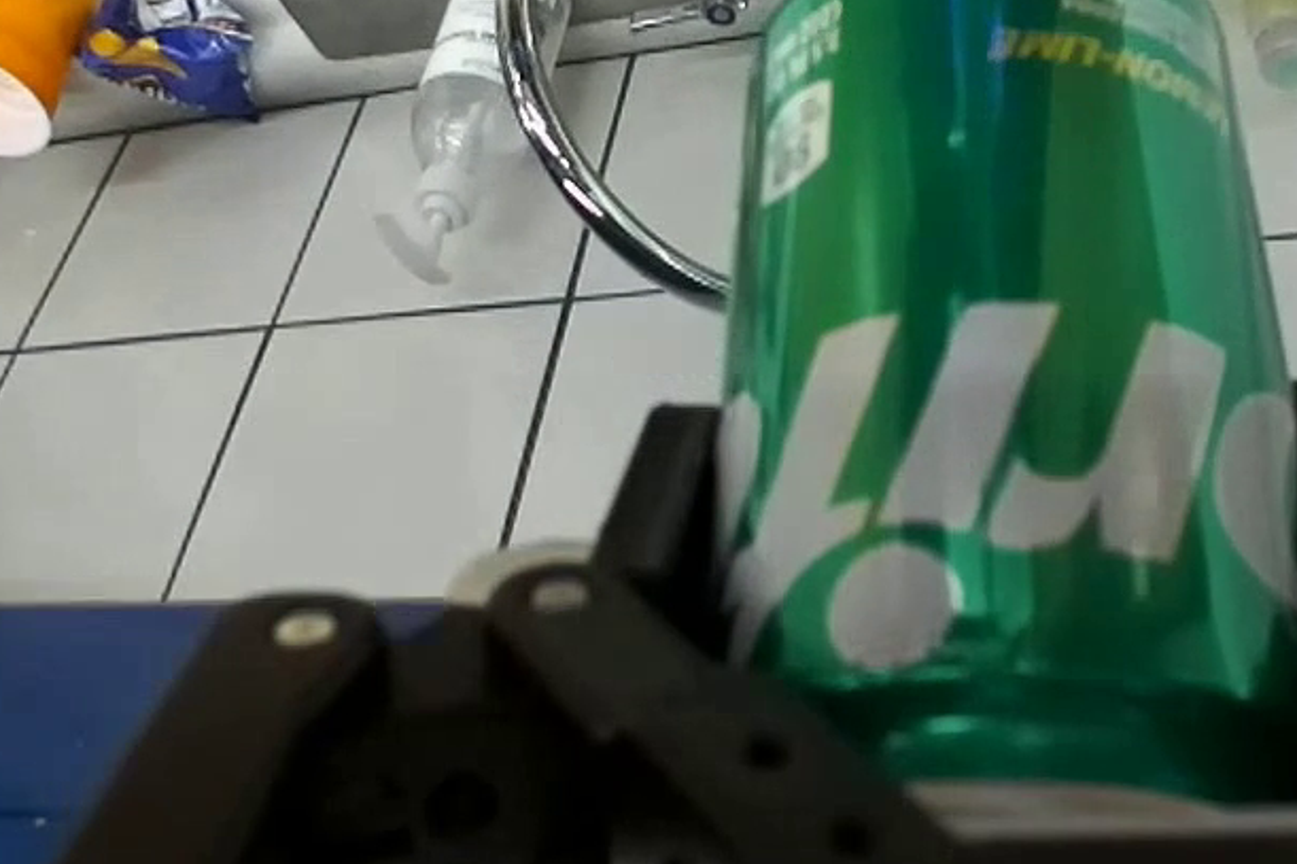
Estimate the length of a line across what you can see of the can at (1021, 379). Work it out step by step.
Real size ≈ 5.2 cm
Edge pixels: (723, 435), (1278, 331)
Size in the image = √((1278 - 723)² + (435 - 331)²) = 565 px
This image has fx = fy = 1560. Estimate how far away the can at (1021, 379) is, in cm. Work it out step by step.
Depth = focal length · real size / size in the image = 1560 · 5.2 / 565 = 14.4 cm
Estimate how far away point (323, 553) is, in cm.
83.9
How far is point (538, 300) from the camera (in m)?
0.90
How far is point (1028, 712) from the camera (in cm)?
11.3
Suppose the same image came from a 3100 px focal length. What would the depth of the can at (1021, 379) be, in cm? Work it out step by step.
Depth = focal length · real size / size in the image = 3100 · 5.2 / 565 = 28.5 cm
